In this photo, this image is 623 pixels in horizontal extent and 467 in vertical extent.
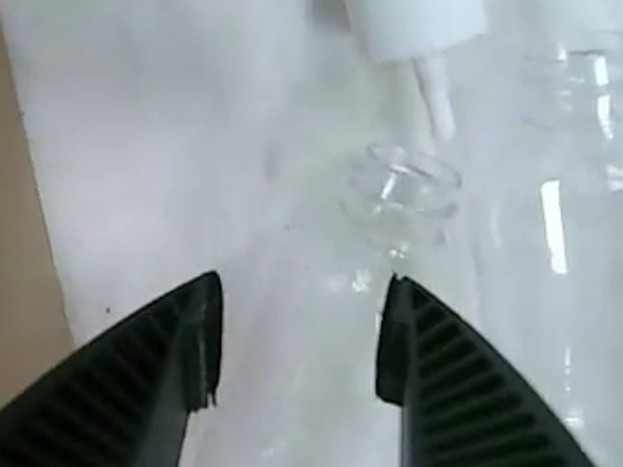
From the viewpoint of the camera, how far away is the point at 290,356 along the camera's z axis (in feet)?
0.654

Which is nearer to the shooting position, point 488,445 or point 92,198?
point 488,445

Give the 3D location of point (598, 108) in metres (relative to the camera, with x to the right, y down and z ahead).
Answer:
(0.060, -0.026, 0.179)

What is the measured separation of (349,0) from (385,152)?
0.035 meters

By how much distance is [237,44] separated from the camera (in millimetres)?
171

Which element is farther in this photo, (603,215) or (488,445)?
(603,215)

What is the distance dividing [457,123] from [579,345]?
62mm

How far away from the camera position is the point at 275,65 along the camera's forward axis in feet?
0.574

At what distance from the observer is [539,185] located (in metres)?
0.184

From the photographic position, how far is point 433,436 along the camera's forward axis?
0.102 metres

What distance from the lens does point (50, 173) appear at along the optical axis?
0.602 feet

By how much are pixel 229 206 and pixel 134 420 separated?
0.296ft

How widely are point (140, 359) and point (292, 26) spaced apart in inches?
3.24

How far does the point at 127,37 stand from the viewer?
0.558 ft

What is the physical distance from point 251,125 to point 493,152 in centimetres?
5.2

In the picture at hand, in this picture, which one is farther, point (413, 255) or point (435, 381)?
point (413, 255)

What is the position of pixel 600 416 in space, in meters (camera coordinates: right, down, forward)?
(0.068, 0.044, 0.207)

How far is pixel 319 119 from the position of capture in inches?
7.00

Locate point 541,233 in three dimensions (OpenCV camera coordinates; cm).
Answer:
(5.1, 0.0, 18.9)

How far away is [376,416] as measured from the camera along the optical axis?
0.205 metres

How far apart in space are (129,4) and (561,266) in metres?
0.111
